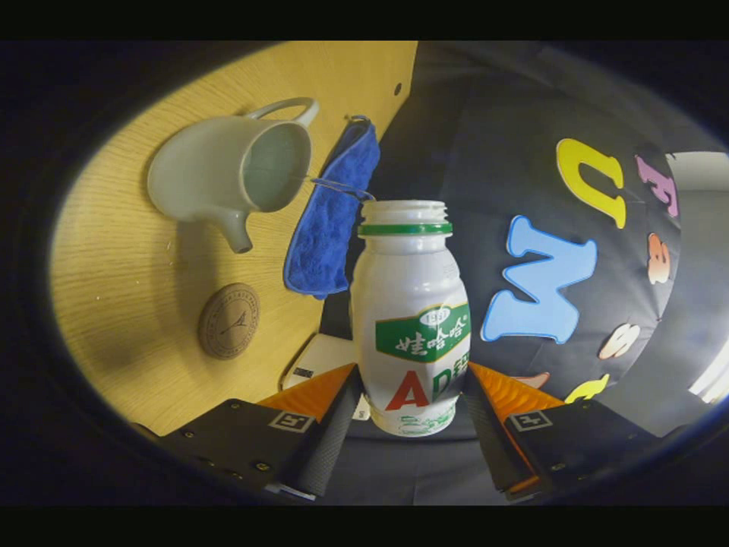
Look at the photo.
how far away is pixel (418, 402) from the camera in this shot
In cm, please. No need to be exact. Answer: 11 centimeters.
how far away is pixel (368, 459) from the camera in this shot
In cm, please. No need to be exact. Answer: 48 centimeters.
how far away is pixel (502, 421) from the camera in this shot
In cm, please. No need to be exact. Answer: 7 centimeters.
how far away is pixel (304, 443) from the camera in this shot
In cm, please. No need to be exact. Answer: 6 centimeters.
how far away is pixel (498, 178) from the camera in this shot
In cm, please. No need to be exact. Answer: 50 centimeters.
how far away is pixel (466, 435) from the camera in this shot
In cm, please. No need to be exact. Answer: 46 centimeters.
